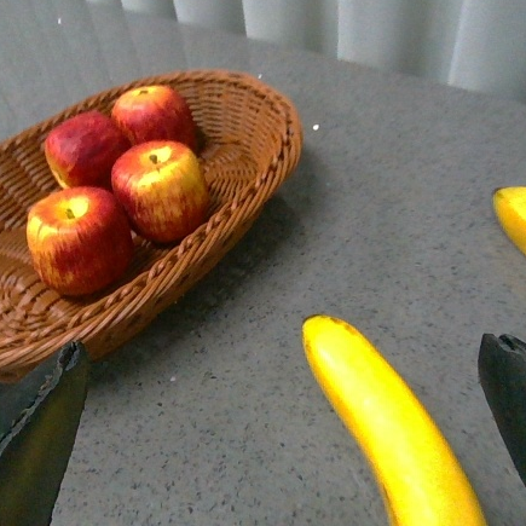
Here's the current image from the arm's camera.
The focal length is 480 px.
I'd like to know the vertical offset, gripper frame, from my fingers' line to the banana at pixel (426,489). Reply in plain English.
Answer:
On the wrist cam picture, the banana at pixel (426,489) is away from where the fingers aim, vertically, by 12.3 centimeters down.
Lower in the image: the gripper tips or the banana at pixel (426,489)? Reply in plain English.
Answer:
In the image, the banana at pixel (426,489) appears lower than the gripper tips.
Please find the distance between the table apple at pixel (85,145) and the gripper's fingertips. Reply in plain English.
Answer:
The Euclidean distance from the gripper fingertips to the table apple at pixel (85,145) is 32.0 centimeters.
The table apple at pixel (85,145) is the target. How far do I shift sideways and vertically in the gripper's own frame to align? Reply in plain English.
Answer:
To center the table apple at pixel (85,145) on the tool axis, the gripper moves 12.3 centimeters to the left and 5.5 centimeters down.
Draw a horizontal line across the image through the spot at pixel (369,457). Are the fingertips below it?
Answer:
No.
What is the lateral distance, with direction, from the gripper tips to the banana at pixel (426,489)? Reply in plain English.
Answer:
Measured left/right from the fingertips, the banana at pixel (426,489) sits 7.6 centimeters to the right.
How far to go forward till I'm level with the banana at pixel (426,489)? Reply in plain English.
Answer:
The banana at pixel (426,489) lies ahead of the gripper tips, along the gripper axis, by 4.8 centimeters.
